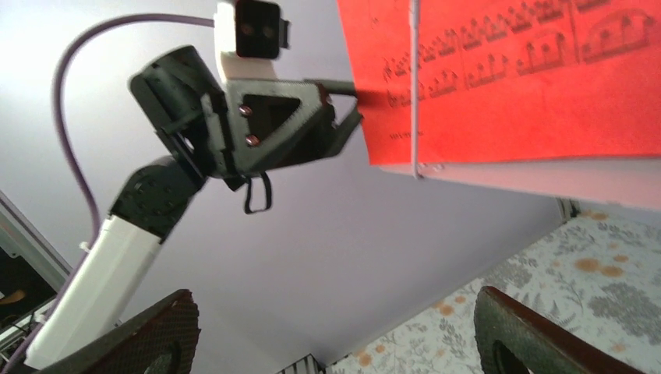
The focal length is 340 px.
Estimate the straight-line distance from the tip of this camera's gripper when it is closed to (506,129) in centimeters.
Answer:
11.3

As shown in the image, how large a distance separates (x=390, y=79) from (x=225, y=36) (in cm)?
13.3

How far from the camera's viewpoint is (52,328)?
32.2 centimetres

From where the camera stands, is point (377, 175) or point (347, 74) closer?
point (347, 74)

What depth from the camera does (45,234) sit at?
62.2 cm

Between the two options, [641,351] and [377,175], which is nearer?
[641,351]

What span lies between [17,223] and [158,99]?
0.539 metres

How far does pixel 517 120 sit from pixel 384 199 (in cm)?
58.3

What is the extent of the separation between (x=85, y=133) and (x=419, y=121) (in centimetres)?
63.0

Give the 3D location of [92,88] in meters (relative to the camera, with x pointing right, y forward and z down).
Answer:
(-0.412, 0.569, -0.175)

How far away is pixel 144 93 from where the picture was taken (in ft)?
0.958

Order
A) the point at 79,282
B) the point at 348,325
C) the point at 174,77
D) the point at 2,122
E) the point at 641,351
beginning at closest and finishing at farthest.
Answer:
the point at 174,77
the point at 79,282
the point at 641,351
the point at 2,122
the point at 348,325

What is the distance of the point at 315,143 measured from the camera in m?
0.266

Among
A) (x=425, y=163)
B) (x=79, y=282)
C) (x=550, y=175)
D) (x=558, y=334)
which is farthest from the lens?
(x=79, y=282)

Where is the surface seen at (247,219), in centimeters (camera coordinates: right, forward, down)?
(-17.0, 67.5, 5.9)

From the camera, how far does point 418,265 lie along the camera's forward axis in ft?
2.565

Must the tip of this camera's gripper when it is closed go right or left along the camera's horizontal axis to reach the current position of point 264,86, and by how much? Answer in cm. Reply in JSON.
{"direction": "left", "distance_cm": 4.5}

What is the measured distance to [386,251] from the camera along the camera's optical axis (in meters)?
0.756

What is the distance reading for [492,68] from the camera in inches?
5.76

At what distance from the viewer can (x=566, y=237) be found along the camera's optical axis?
73.7 centimetres

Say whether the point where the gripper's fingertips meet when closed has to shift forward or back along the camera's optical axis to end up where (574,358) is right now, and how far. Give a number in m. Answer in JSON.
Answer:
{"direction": "back", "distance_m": 0.038}

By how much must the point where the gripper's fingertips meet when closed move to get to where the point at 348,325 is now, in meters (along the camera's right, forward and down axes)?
(0.036, 0.694, 0.286)

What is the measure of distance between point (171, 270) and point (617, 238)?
0.905 m

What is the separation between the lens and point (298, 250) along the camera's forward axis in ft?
2.344

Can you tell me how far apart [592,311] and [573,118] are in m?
0.612

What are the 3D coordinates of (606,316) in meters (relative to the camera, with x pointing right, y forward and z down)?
(0.456, 0.549, 0.210)

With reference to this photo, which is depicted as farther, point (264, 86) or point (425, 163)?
point (264, 86)
